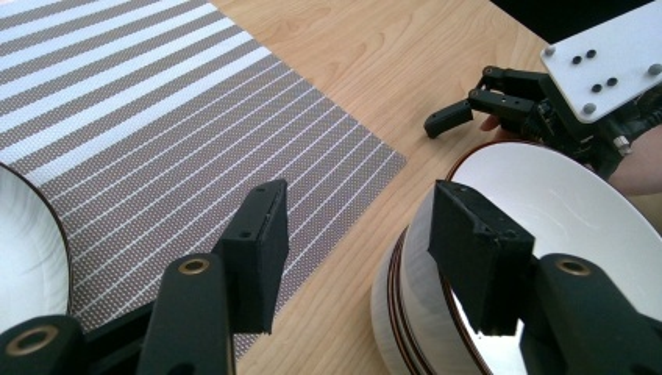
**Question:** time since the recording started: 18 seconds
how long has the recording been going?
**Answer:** it's been going for 18 seconds.

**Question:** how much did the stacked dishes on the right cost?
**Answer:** i can't tell what they cost from a photo.

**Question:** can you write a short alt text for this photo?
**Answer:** a gripper's view of a table with a striped placemat, a stack of bowls and another gripper reaching in.

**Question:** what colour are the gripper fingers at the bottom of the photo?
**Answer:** they're black.

**Question:** How far is the point at 24,258 from me, looking through this camera? Tell me briefly.
**Answer:** 16.8 cm, roughly.

